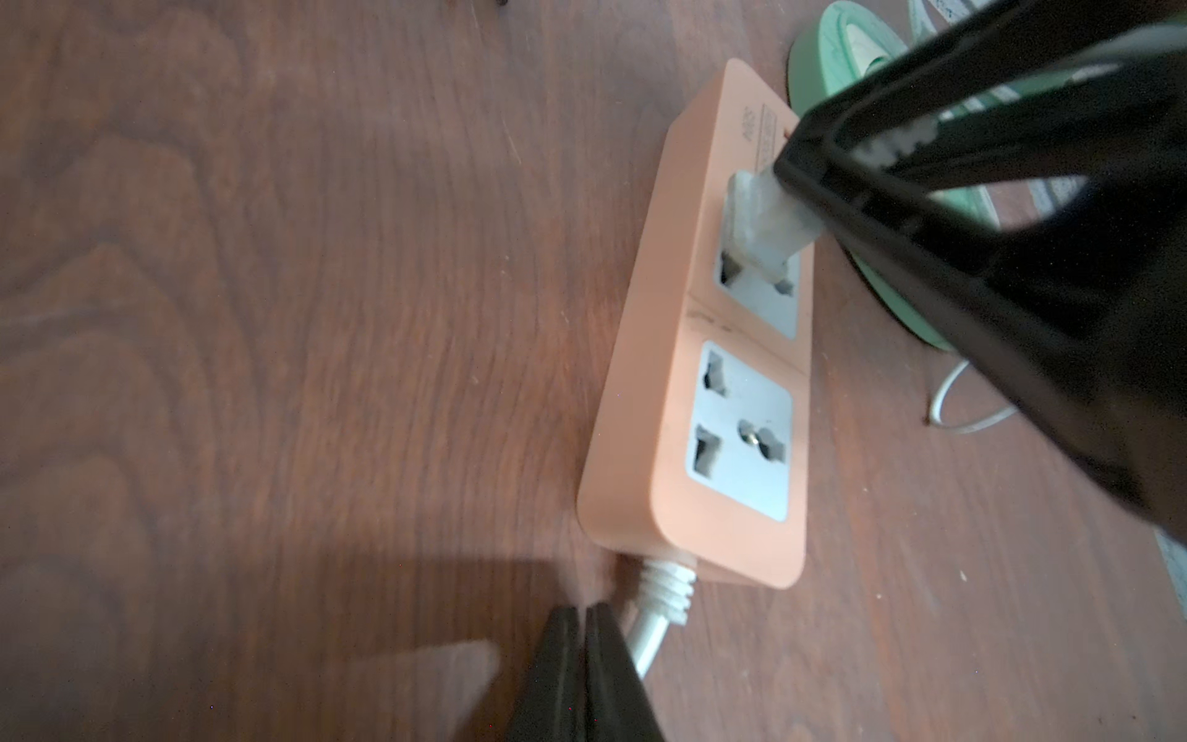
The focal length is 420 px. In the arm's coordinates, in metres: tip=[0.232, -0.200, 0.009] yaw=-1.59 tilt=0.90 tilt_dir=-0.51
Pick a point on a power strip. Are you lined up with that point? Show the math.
Power strip: at (694, 480)
Spot straight below the gripper: (578, 607)
Offset right in the picture ≈ 0.009 m
Offset up in the picture ≈ 0.026 m
Picture right, in the arm's axes = (cos(yaw), sin(yaw)) = (cos(-1.59), sin(-1.59)) = (-0.019, -1.000)
Picture up, in the arm's axes = (-sin(yaw), cos(yaw)) = (1.000, -0.019)
Move = offset right × picture right + offset up × picture up = 0.009 × (-0.019, -1.000) + 0.026 × (1.000, -0.019) = (0.026, -0.009) m
Target = tip + move = (0.232, -0.200) + (0.026, -0.009) = (0.258, -0.209) m
Distance to move = √(0.026² + (-0.009)²) = 0.028 m
Lined up (within 0.02 m)? 0.028 ≥ 0.02, so no
